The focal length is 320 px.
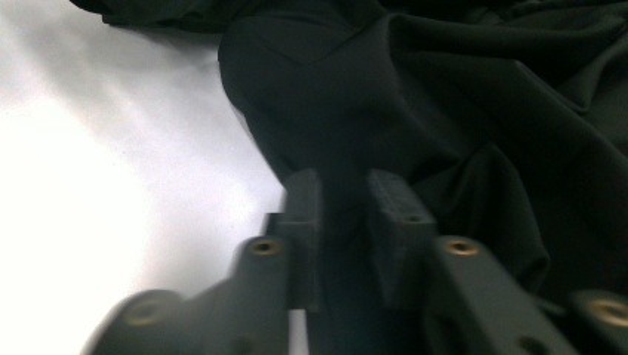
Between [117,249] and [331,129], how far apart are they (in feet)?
0.295

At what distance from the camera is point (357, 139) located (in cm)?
12.6

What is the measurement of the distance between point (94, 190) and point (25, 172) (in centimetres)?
3.0

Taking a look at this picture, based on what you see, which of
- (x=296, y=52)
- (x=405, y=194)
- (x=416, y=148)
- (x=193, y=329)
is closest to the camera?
(x=193, y=329)

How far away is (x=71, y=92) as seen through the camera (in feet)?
0.490

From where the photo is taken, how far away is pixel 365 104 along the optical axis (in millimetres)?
129

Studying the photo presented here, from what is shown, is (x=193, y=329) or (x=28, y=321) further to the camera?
(x=28, y=321)

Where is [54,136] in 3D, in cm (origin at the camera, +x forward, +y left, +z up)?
(13.7, 11.1, 1.7)

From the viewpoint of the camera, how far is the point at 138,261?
0.110 meters

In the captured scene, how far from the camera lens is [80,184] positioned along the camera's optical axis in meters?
0.126

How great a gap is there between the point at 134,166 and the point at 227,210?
0.045 meters

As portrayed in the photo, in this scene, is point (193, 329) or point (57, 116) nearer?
point (193, 329)

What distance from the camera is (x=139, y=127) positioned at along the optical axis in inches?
5.53

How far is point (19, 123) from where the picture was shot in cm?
13.9

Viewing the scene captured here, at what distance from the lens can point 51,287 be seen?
4.18 inches

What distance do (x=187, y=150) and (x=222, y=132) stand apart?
0.67 inches

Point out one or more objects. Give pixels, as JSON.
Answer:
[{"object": "black cloth", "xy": [341, 200]}]

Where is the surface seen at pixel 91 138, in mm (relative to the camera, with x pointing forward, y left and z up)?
(137, 95, 17)
